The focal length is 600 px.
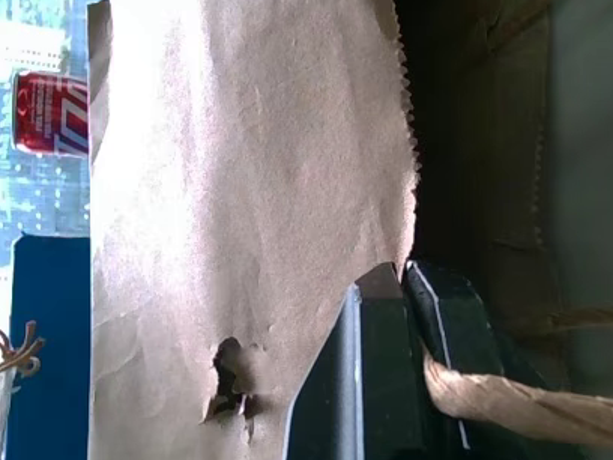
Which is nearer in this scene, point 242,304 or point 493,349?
point 493,349

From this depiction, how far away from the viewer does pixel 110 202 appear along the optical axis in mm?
198

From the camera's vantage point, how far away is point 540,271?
0.108m

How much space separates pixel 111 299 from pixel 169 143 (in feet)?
0.183

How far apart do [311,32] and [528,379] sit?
79mm

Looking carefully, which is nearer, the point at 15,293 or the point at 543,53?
the point at 543,53

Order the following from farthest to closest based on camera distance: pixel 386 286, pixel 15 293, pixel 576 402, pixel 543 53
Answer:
pixel 15 293
pixel 543 53
pixel 386 286
pixel 576 402

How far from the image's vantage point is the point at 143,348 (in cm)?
16.6

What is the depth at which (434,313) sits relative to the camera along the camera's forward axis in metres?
0.073

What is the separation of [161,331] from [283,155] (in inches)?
2.53

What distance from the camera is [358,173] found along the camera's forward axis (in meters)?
0.105

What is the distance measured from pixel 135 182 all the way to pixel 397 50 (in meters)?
0.106

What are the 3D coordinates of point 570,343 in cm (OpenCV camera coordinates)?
(4.9, 2.1, 10.5)

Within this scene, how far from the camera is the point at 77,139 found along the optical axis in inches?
17.15

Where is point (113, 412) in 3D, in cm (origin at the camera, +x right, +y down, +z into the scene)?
(-5.4, 5.2, 16.9)

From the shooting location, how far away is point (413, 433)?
0.194 ft

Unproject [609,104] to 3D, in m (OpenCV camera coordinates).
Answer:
(0.057, -0.024, 0.107)

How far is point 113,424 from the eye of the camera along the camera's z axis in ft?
0.549

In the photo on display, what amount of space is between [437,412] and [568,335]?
0.053 meters

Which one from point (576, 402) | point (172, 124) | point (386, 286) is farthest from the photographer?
point (172, 124)

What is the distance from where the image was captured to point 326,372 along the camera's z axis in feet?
0.228

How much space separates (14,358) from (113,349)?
84 millimetres

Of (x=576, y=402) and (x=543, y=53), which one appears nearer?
(x=576, y=402)
